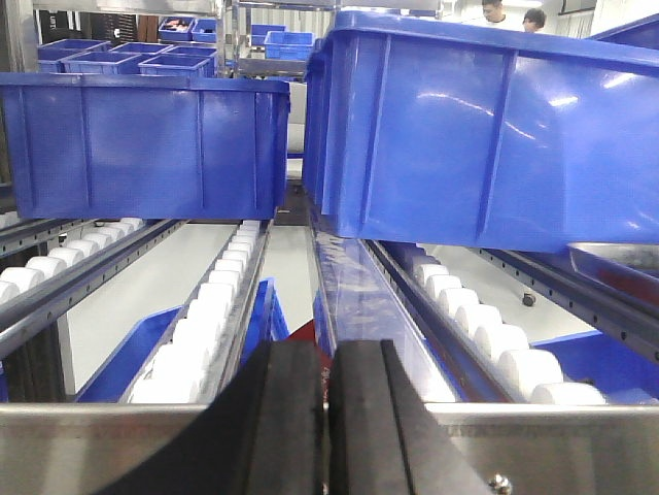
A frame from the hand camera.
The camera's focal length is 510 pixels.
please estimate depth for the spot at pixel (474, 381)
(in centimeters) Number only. 28.3
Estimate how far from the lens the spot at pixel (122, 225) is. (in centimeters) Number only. 60.8
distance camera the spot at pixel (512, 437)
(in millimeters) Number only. 162
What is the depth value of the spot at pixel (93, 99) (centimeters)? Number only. 55.6
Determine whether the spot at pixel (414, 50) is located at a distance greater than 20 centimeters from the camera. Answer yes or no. Yes.
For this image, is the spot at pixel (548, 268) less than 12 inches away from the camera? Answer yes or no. No.
